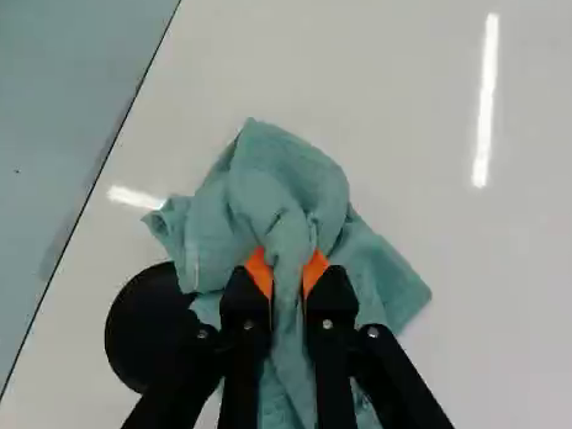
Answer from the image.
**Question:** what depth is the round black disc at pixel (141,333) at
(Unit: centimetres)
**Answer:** 20.7 cm.

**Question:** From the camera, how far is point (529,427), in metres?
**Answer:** Roughly 0.195 m from the viewpoint.

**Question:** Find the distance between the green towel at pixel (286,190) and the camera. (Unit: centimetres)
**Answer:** It's about 15.6 cm away.

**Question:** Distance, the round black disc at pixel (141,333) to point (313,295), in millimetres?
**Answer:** Looks like 150 mm.

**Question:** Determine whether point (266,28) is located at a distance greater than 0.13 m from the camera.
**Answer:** Yes.

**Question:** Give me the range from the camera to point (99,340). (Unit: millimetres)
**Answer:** About 207 mm.

